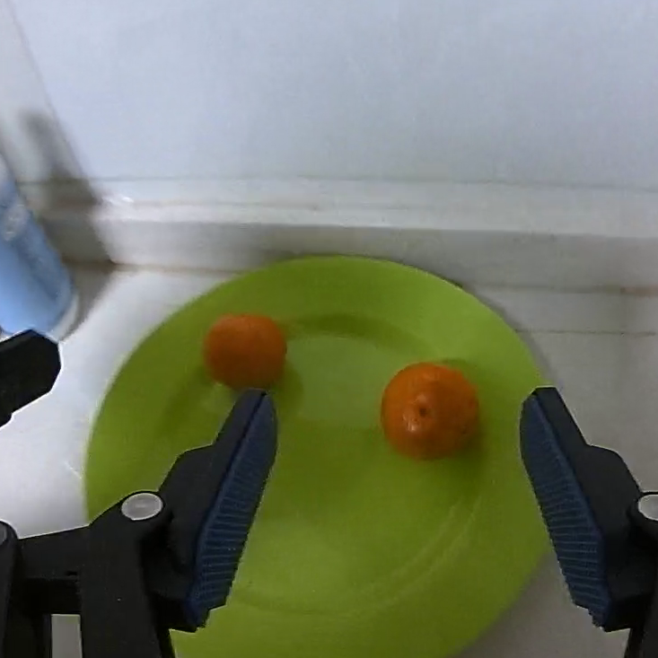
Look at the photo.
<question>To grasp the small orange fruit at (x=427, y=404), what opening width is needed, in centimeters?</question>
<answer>~4.1 cm</answer>
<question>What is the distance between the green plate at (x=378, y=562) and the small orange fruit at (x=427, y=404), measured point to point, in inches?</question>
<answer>~2.8 in</answer>
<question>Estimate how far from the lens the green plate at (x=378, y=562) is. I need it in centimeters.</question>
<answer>~20.4 cm</answer>
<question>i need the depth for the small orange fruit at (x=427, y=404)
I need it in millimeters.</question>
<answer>~221 mm</answer>
